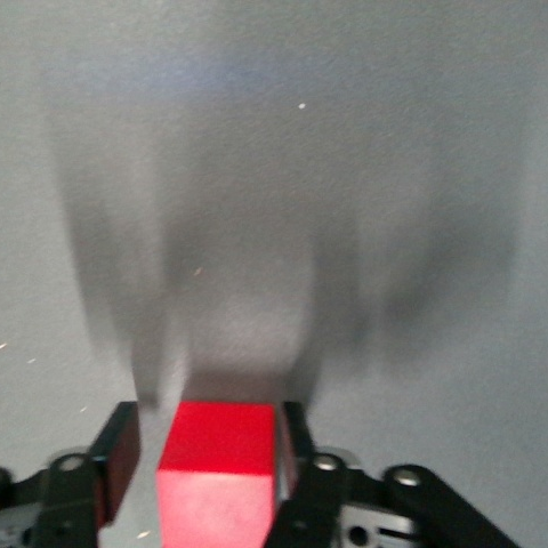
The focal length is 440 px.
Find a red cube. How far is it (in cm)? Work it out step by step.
Position in the image: (217, 476)
Edges: (156, 474), (275, 474)
Size in the image = 275 − 156 = 119 px
Physical size ≈ 3.5 cm
Depth = focal length × physical size / size in the image = 440 × 3.5 / 119 = 12.9 cm
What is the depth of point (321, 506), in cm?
9.1
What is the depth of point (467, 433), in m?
0.157
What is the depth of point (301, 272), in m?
0.143
